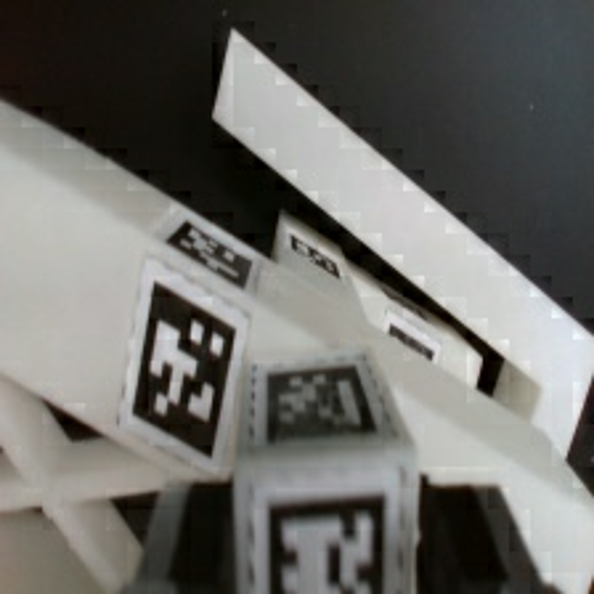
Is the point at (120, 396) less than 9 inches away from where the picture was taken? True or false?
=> true
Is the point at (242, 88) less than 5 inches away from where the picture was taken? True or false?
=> false
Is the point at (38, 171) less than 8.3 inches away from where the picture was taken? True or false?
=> true
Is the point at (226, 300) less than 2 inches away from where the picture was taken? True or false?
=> false
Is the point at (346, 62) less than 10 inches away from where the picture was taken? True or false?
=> true
